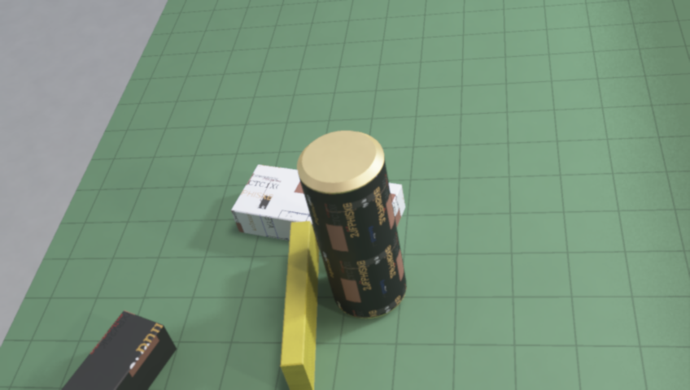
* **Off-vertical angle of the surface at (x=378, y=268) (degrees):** 0
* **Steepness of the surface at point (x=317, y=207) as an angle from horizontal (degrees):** 90
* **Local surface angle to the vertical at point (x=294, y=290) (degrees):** 90
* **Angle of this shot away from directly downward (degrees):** 45
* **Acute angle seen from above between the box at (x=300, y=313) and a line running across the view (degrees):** 90
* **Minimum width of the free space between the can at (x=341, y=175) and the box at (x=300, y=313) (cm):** 1.2
